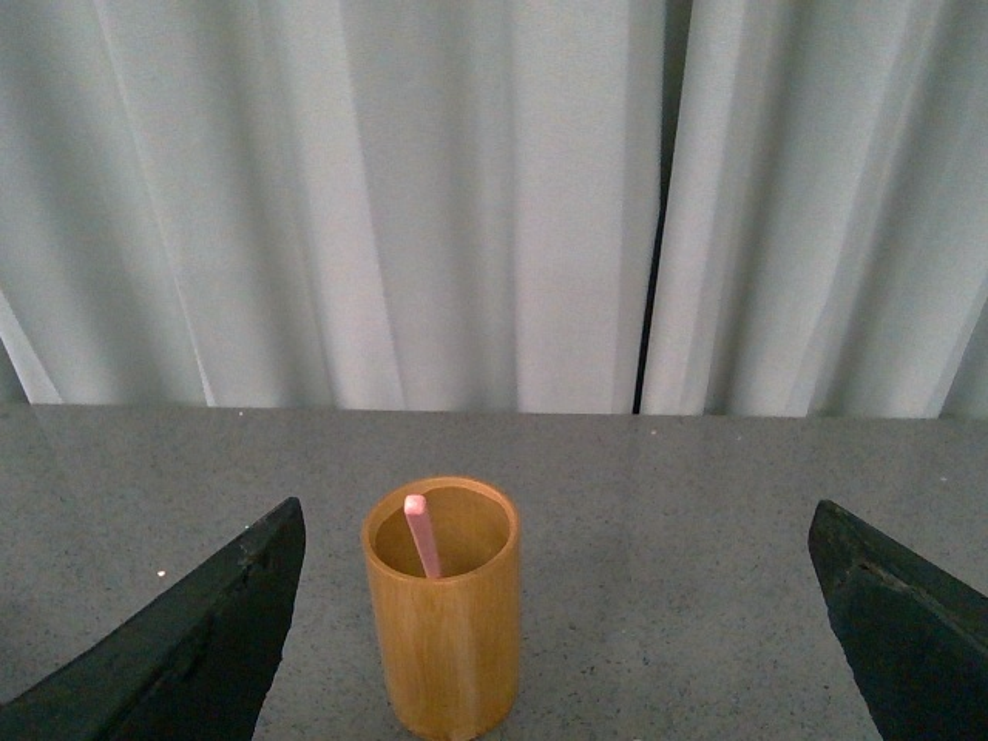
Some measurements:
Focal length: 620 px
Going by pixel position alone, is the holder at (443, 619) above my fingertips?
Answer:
No.
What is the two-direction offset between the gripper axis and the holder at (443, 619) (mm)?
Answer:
Left 33 mm, down 177 mm.
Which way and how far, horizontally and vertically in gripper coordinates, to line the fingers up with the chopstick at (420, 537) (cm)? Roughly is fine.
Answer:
Left 4 cm, down 10 cm.
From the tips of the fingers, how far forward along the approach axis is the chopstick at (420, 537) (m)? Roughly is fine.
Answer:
~0.10 m.
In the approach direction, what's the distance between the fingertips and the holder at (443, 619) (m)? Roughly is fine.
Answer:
~0.12 m.
